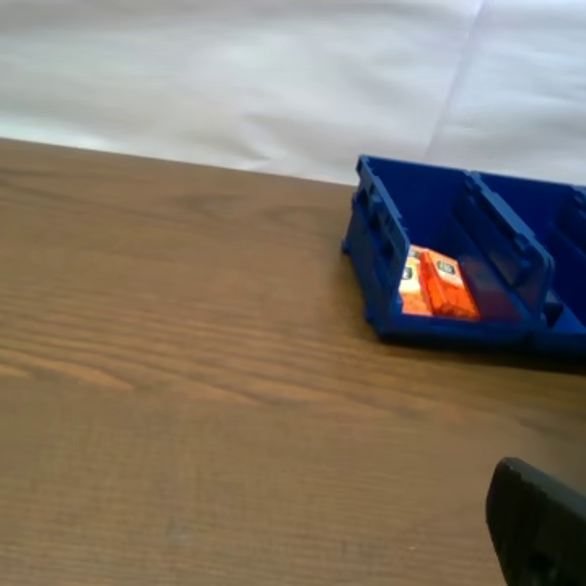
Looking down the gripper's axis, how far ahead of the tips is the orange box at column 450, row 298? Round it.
29 cm
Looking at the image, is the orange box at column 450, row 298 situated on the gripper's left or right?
right
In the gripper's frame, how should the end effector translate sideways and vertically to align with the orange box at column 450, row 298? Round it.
right: 15 cm and down: 10 cm
